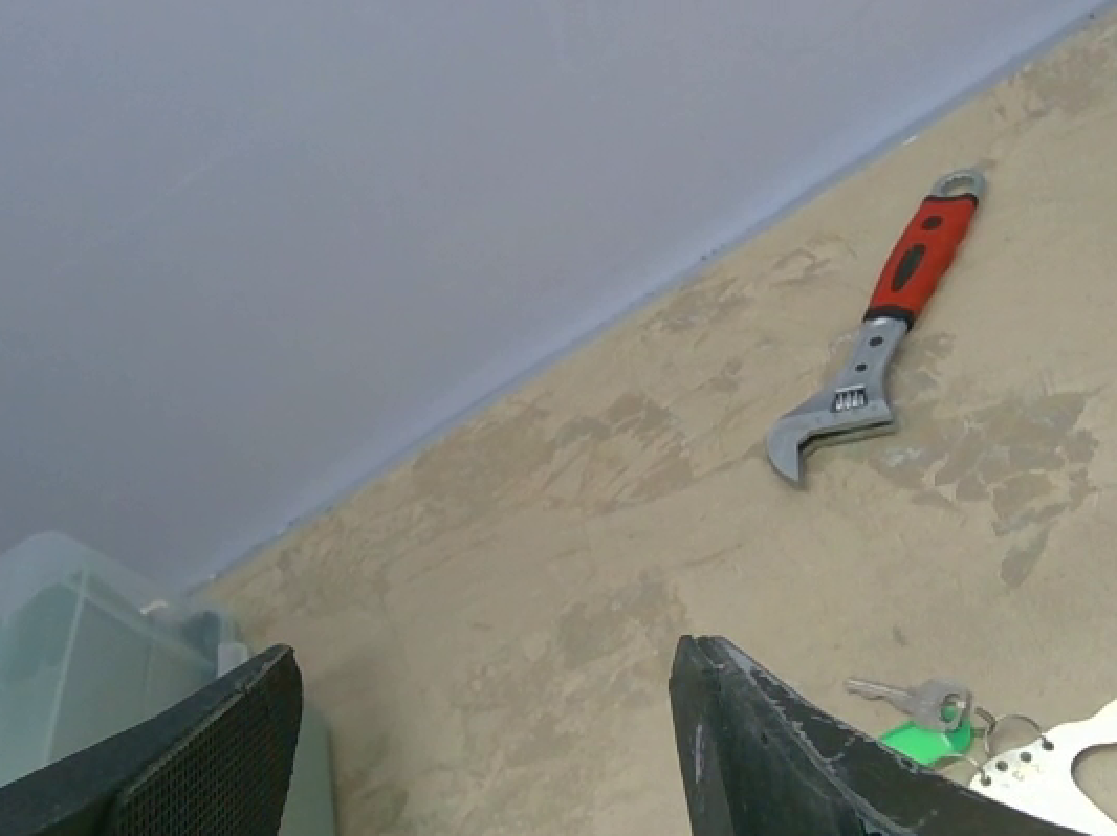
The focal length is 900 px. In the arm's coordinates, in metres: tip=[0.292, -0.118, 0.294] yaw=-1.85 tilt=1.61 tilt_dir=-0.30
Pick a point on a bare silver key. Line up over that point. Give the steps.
Bare silver key: at (937, 698)
Going straight down, the gripper lands: below the picture
Gap right in the picture ≈ 0.059 m
Gap up in the picture ≈ 0.124 m
Picture right, in the arm's axes = (cos(yaw), sin(yaw)) = (cos(-1.85), sin(-1.85)) = (-0.276, -0.961)
Picture up, in the arm's axes = (-sin(yaw), cos(yaw)) = (0.961, -0.276)
Move = gap right × picture right + gap up × picture up = 0.059 × (-0.276, -0.961) + 0.124 × (0.961, -0.276) = (0.103, -0.091) m
Target = tip + move = (0.292, -0.118) + (0.103, -0.091) = (0.395, -0.209) m
Length of the move = √(0.103² + (-0.091)²) = 0.137 m
Lined up before the move (within 0.02 m)? 0.137 ≥ 0.02, so no
